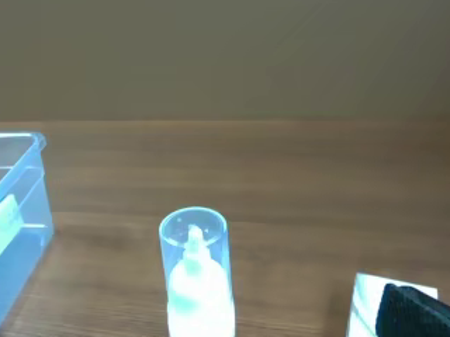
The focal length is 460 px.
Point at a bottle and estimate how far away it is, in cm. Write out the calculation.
Location: (186, 250)
Edge pixels: (167, 303), (233, 297)
Apparent span = sqrt((233 - 167)^2 + (303 - 297)^2) = 66 px
Actual span ≈ 2.9 cm
Distance from the camera = focal length * actual span / apparent span = 460 * 2.9 / 66 = 20.2 cm
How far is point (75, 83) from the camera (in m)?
0.648
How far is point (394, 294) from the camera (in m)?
0.091
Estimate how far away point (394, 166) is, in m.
0.471
